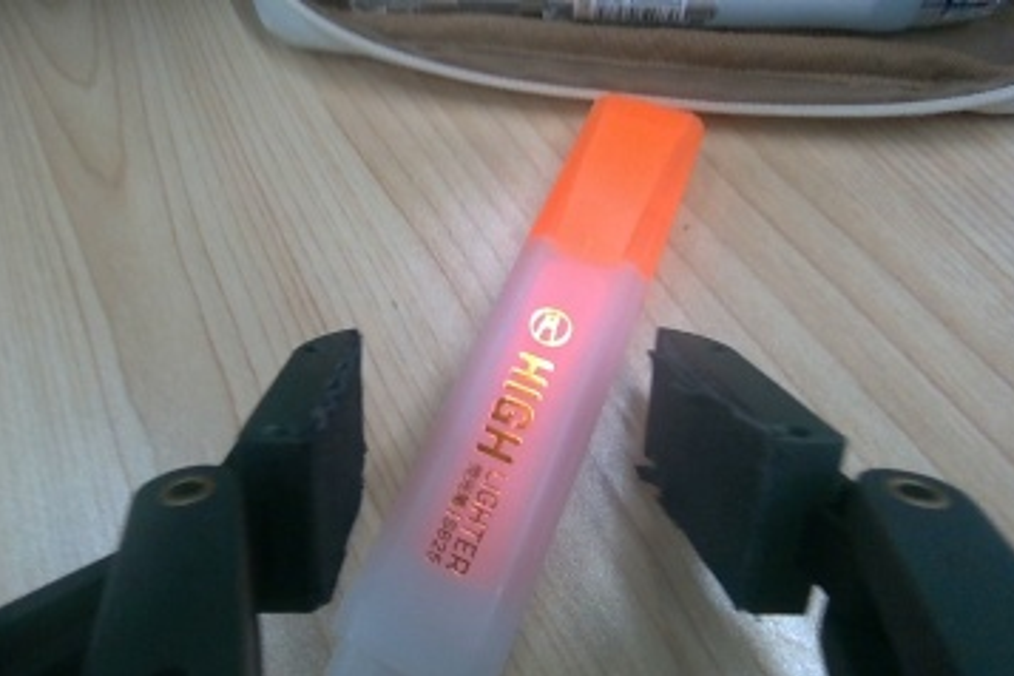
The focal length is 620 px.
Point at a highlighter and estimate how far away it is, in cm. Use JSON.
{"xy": [435, 600], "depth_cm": 8.8}
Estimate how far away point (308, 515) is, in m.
0.07
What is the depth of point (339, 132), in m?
0.15
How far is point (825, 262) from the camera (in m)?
0.12
